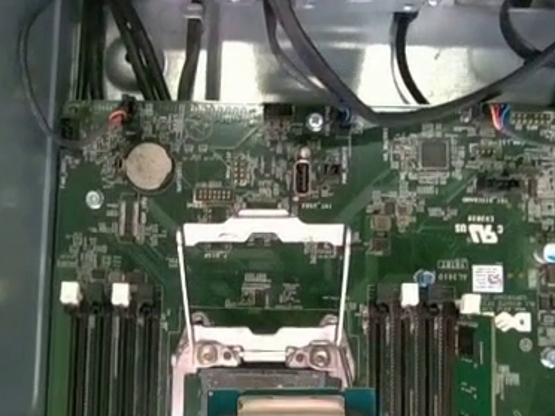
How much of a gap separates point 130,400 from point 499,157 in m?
0.187

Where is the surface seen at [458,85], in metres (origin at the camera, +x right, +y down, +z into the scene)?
(0.083, -0.056, 0.277)

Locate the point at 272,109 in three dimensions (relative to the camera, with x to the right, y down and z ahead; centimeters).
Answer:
(-0.2, -4.2, 25.8)

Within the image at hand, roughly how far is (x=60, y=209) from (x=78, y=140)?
33 millimetres

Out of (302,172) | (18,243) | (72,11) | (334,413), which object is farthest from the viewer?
(72,11)

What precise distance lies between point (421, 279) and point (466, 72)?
4.00 inches

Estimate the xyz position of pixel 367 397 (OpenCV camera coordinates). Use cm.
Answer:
(2.4, 5.1, 15.7)

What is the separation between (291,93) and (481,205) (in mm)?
98

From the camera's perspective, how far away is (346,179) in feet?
0.842

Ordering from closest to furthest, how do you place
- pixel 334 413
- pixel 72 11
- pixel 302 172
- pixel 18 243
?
pixel 334 413 → pixel 18 243 → pixel 302 172 → pixel 72 11

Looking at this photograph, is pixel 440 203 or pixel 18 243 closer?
pixel 18 243

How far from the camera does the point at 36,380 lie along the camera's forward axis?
0.234 m

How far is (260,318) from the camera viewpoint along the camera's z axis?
248 millimetres

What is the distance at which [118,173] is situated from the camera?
10.01 inches

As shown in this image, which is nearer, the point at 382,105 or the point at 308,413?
the point at 308,413

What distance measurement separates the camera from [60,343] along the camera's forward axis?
24.3 cm

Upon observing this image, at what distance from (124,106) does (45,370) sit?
114mm

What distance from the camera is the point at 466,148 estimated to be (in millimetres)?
260

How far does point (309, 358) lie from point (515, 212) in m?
0.108

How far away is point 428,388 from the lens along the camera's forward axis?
242 millimetres

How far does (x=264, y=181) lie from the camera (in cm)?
25.6

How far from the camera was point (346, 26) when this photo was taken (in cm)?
28.0
